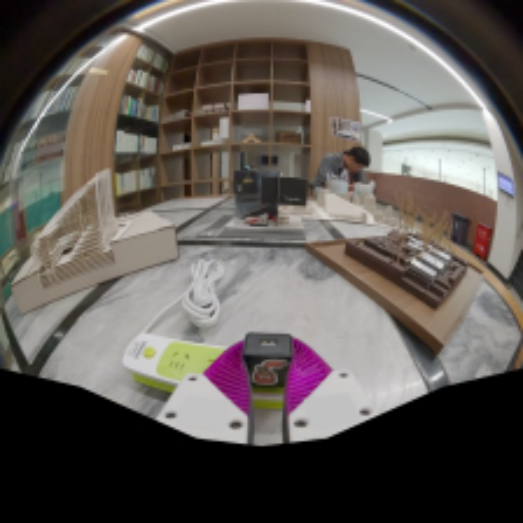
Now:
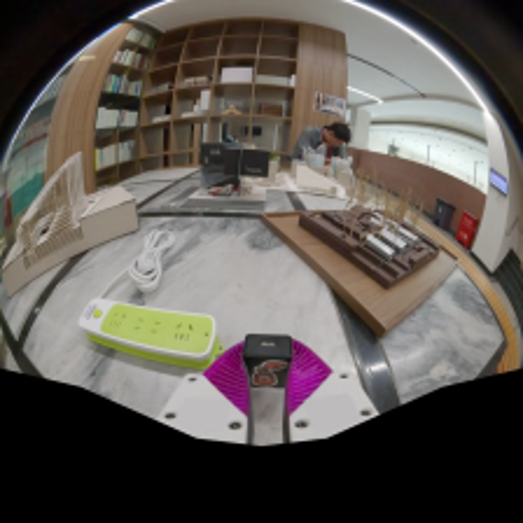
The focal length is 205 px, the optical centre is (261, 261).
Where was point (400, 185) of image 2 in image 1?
[416, 205]
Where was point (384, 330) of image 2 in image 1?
[441, 346]
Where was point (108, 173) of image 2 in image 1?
[129, 200]
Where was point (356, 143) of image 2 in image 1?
[371, 166]
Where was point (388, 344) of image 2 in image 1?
[444, 358]
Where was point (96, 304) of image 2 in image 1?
[146, 341]
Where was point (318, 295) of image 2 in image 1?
[381, 321]
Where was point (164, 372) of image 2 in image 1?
hidden
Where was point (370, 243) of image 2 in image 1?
[414, 267]
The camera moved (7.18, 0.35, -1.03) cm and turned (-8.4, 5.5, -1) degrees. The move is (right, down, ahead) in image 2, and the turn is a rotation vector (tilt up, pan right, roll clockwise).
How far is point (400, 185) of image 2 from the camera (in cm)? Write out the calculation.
Match in image 1: (416, 205)
Lens distortion: too large to triangulate
Estimated depth ≈ 467.0 cm
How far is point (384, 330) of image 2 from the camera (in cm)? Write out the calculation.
Match in image 1: (441, 346)
Lens distortion: too large to triangulate
Estimated depth ≈ 23.0 cm
